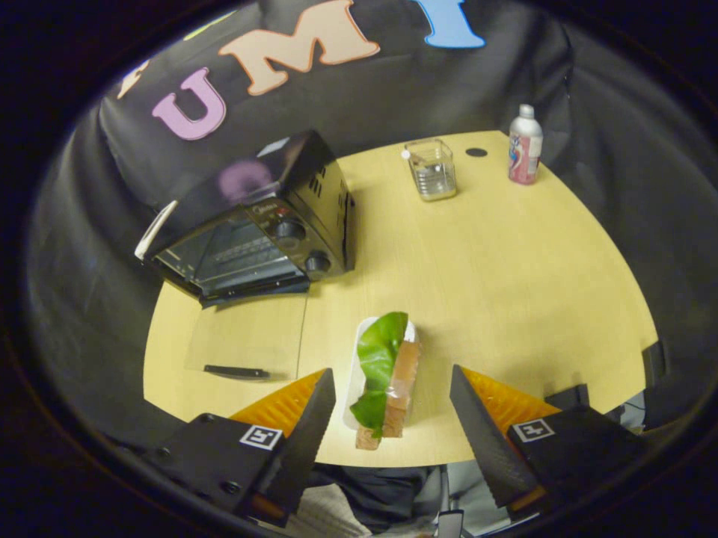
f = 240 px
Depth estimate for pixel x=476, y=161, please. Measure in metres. About 0.485 metres.
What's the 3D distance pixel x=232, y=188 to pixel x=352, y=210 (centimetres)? About 26.1 centimetres.
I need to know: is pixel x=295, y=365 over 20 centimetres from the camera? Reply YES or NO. YES.
